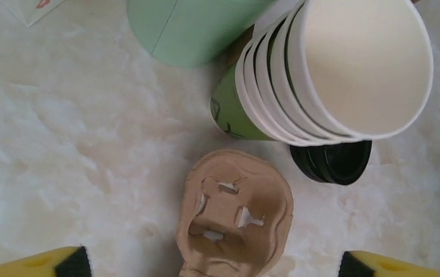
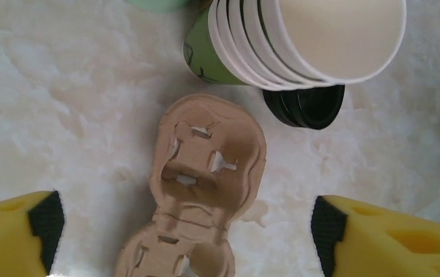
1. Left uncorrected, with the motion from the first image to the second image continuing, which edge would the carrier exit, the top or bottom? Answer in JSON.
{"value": "top"}
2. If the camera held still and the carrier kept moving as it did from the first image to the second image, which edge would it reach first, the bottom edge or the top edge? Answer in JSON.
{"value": "the top edge"}
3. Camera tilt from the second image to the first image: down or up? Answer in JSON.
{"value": "up"}
